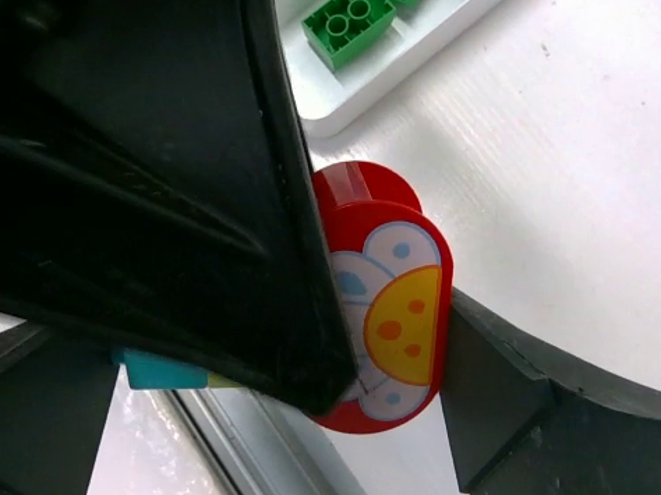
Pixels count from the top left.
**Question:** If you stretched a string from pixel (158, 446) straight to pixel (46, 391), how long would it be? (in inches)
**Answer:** 9.7 inches

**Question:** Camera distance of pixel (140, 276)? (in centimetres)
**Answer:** 8.9 centimetres

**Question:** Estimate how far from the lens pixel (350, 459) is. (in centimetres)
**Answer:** 31.5 centimetres

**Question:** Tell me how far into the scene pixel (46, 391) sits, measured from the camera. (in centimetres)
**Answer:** 9.9 centimetres

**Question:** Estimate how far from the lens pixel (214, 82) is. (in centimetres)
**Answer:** 7.9 centimetres

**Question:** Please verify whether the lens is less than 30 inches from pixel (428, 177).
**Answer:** yes

